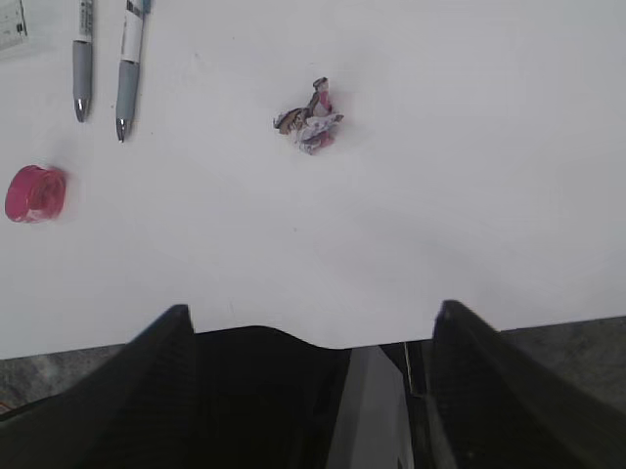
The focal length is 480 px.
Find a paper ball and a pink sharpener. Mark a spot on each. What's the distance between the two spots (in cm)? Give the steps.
Paper ball: at (310, 117), depth ≈ 27.5 cm
Pink sharpener: at (34, 191), depth ≈ 33.5 cm
Offset in the image plane ≈ 19.5 cm
Depth offset = 33.5 − 27.5 = 6.0 cm
Distance = √(offset in the image plane² + depth offset²) = √(19.5² + 6.0²) = 20.4 cm
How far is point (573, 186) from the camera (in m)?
0.30
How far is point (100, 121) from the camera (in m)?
0.35
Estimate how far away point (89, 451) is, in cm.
6.6
